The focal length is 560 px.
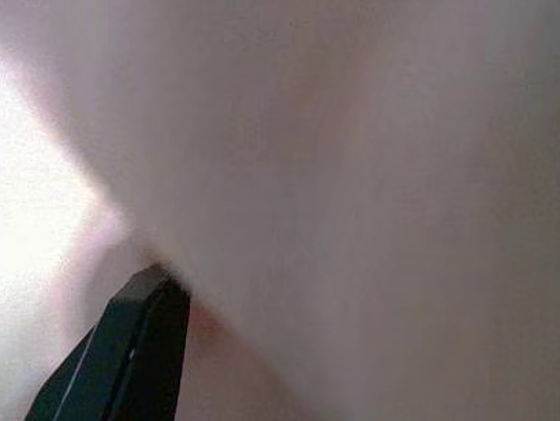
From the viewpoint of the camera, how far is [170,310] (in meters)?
0.09

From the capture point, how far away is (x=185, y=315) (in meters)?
0.09

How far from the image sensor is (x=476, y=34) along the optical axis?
62 millimetres

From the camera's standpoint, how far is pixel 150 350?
0.270 feet

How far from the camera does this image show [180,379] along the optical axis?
0.285 feet

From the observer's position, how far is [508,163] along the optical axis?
0.06 metres

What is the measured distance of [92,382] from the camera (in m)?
0.07

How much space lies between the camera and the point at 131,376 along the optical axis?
76 mm

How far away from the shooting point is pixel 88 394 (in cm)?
7.3
